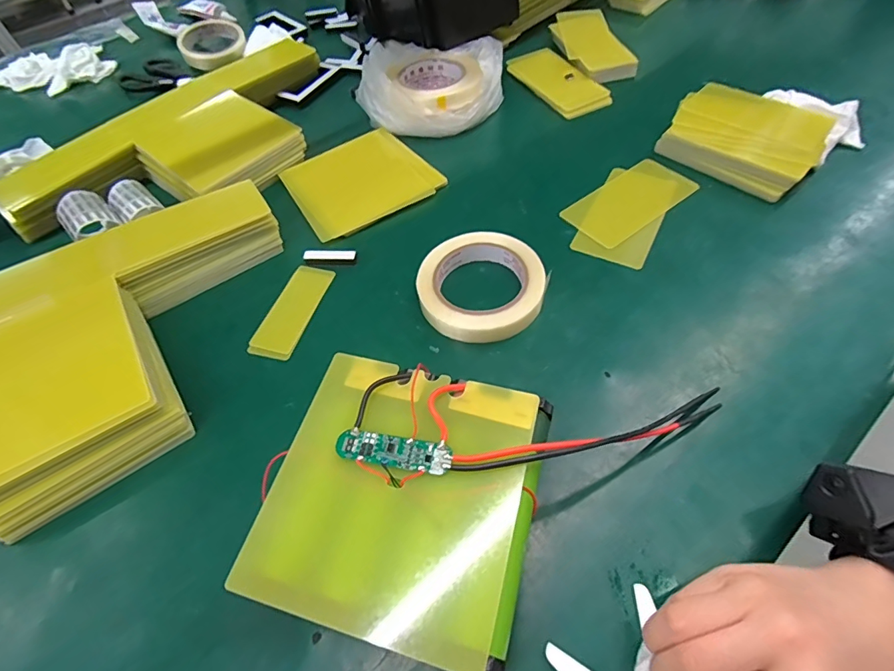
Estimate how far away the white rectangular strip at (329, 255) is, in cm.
46.6
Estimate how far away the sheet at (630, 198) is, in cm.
48.3
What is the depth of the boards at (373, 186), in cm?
53.1
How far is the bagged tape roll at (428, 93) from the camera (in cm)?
58.5
